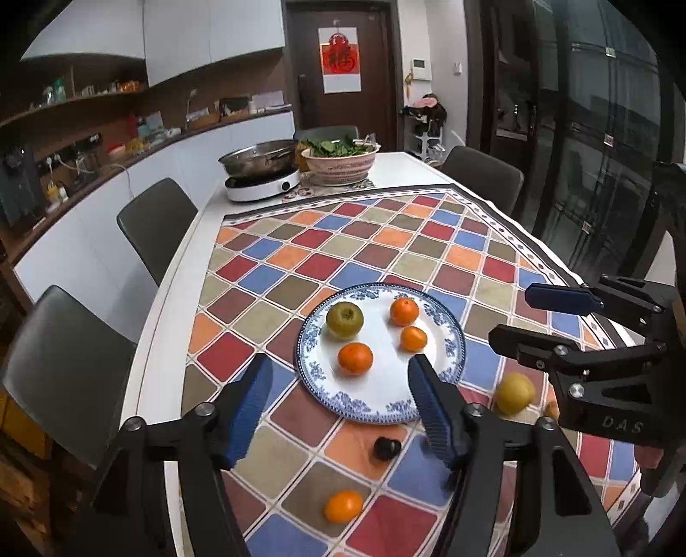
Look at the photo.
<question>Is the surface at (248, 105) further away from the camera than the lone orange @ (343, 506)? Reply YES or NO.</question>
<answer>YES.</answer>
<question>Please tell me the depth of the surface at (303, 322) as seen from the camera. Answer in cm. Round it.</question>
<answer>36</answer>
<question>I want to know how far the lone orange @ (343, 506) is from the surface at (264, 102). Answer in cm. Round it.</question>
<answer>222</answer>
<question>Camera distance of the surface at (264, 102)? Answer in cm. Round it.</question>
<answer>157</answer>
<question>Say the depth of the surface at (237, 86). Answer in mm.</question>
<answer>1445</answer>
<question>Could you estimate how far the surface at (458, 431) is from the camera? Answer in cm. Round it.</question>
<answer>7</answer>
